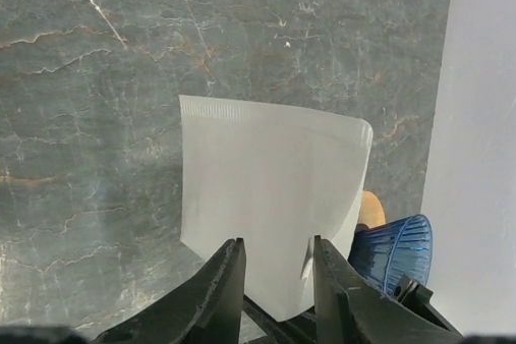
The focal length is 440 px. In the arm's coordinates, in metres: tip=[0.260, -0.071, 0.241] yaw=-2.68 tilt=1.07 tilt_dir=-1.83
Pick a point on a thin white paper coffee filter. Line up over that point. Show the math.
Thin white paper coffee filter: pixel (274, 157)
Where the gripper would land: (11, 183)
Error right in the picture ≈ 0.026 m
Error up in the picture ≈ 0.027 m
Picture right, in the arm's axes = (cos(yaw), sin(yaw)) = (cos(-2.68), sin(-2.68)) = (-0.895, -0.445)
Picture up, in the arm's axes = (-sin(yaw), cos(yaw)) = (0.445, -0.895)
Move = error right * picture right + error up * picture up = 0.026 * (-0.895, -0.445) + 0.027 * (0.445, -0.895) = (-0.011, -0.036) m
Target = tip + move = (0.260, -0.071) + (-0.011, -0.036) = (0.249, -0.107) m
Distance to move = sqrt((-0.011)^2 + (-0.036)^2) = 0.038 m
Already lined up (within 0.02 m)? 0.038 >= 0.02, so no
